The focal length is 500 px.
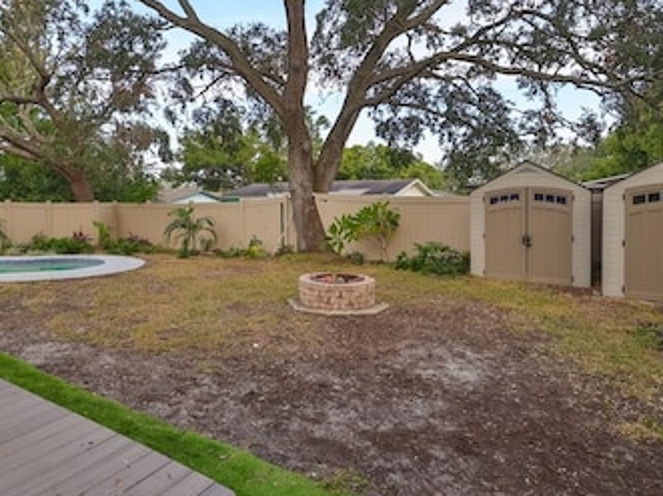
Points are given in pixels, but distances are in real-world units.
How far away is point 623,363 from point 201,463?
3.89 metres

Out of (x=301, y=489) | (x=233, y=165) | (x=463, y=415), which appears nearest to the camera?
(x=301, y=489)

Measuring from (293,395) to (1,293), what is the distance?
5591mm

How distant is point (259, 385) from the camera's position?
3975 mm

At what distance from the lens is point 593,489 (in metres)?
2.82

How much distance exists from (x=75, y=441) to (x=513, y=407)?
288 cm

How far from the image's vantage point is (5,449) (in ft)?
7.73

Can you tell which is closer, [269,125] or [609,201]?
[609,201]

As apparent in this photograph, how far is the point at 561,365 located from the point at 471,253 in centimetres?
481

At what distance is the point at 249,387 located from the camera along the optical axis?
3.92 metres

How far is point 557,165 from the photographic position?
1463 inches

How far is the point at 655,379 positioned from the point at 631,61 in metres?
7.02

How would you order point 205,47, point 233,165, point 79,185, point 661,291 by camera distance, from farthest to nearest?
1. point 233,165
2. point 79,185
3. point 205,47
4. point 661,291

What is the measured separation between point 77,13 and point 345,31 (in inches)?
252

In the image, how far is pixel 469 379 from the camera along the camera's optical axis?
432cm

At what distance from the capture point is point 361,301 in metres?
6.47

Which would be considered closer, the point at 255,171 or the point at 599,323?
the point at 599,323

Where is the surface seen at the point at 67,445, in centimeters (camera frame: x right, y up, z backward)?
(-132, -97, -243)

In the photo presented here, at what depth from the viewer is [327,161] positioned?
12.1m

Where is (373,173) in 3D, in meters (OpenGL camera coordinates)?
(2.93, 5.83, -37.88)

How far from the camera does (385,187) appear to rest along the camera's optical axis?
25.8m

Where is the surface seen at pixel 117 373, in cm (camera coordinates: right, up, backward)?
(-179, -102, -404)
